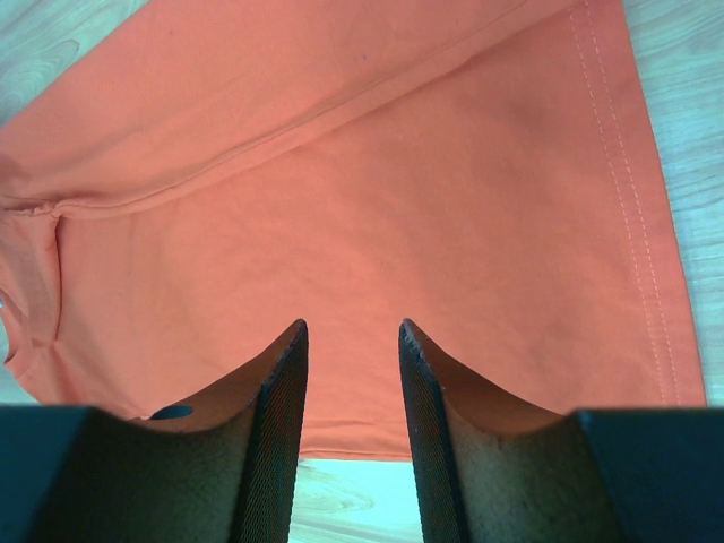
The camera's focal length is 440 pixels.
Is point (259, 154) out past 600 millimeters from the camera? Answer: No.
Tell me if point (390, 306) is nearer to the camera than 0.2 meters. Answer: No.
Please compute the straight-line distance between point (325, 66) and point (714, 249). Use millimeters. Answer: 198 millimeters
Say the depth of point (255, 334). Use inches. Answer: 12.9 inches.
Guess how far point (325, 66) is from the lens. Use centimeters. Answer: 22.1 centimeters from the camera.
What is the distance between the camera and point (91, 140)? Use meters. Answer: About 0.312 meters.
